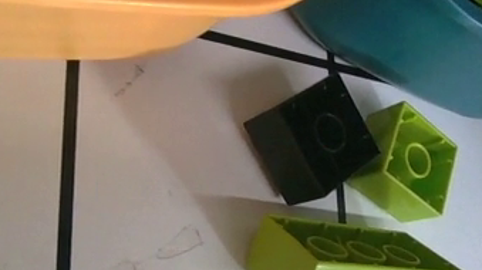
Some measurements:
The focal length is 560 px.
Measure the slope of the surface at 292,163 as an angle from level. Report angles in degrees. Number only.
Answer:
90
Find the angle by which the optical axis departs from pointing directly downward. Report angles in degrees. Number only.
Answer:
35
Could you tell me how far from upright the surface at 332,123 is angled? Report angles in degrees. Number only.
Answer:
88
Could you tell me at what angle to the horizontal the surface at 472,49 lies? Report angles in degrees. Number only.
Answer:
78
